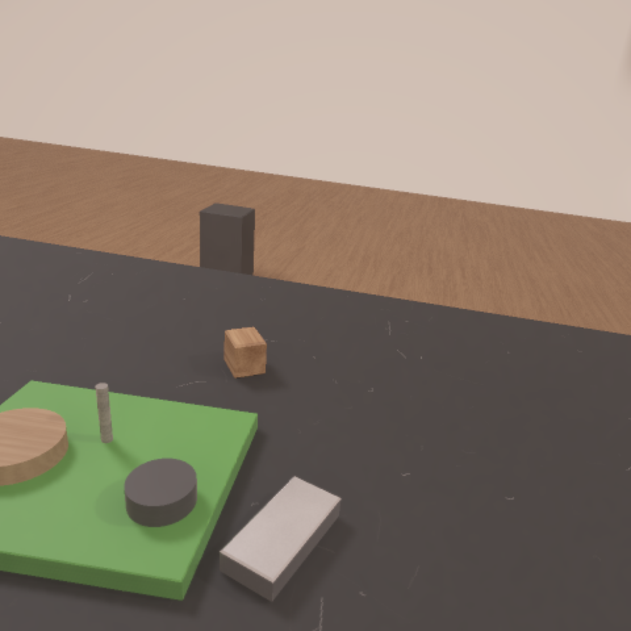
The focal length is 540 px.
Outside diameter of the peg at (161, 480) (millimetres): 29
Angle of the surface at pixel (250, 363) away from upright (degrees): 0
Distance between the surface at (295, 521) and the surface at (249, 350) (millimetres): 137
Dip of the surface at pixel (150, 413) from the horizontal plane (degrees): 0
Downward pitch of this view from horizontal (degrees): 25
